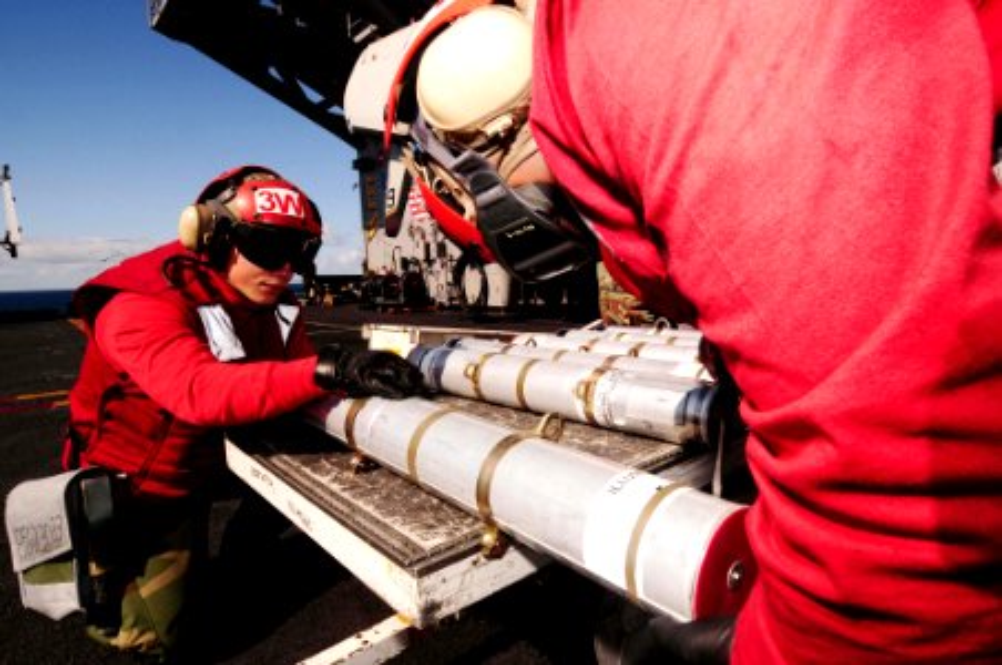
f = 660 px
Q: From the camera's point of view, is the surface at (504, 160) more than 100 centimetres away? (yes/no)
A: no
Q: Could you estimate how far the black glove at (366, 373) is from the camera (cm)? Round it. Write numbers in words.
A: one hundred eleven centimetres
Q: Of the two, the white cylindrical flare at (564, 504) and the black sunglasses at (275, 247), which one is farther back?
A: the black sunglasses
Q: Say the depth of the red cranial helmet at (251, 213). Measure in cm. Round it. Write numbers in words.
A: one hundred twenty-three centimetres
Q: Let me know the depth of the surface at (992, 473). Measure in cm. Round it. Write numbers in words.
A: forty centimetres
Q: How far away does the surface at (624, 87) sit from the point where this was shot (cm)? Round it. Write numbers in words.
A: forty-five centimetres
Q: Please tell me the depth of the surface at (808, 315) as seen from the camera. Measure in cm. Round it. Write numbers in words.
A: forty-one centimetres
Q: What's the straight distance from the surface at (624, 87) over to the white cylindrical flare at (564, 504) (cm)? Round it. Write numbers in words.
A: forty-eight centimetres
